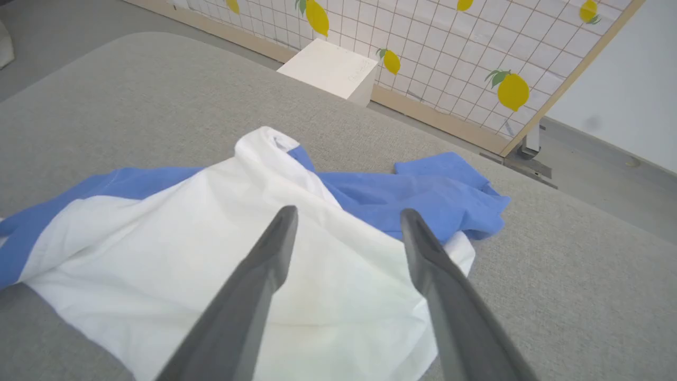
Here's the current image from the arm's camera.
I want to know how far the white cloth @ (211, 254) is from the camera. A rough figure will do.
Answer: About 7in
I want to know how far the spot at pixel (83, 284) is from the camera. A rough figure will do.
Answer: About 7in
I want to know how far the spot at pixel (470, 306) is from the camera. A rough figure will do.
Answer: About 3in
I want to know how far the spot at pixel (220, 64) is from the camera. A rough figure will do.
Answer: About 14in
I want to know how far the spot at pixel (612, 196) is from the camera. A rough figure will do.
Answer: About 31in
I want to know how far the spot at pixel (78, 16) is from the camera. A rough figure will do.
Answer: About 44in
